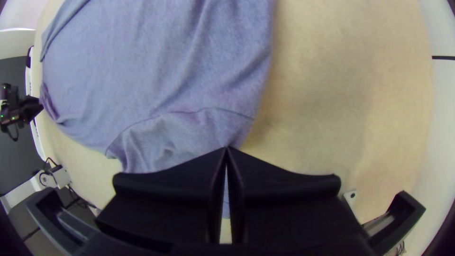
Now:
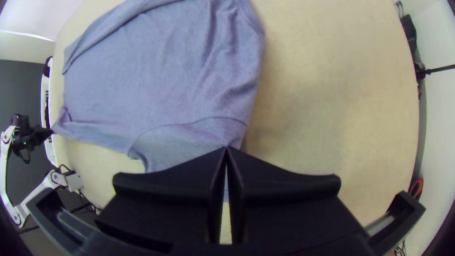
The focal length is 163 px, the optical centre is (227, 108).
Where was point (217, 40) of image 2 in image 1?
out of view
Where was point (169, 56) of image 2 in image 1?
[150, 17]
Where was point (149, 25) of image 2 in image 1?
out of view
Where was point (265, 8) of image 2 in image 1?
out of view
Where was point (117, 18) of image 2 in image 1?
out of view
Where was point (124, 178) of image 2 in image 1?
on the gripper
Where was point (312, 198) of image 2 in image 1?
on the gripper
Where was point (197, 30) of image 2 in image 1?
out of view
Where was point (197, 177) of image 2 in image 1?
on the gripper
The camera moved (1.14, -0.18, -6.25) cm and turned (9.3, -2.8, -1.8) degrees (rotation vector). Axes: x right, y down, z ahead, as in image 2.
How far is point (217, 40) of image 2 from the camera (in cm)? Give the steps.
Match in image 1: out of view, so can't triangulate
Depth ≈ 21.7 cm
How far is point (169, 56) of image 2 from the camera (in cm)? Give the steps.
Match in image 1: (150, 17)
Lens distortion: too large to triangulate
Depth ≈ 23.5 cm
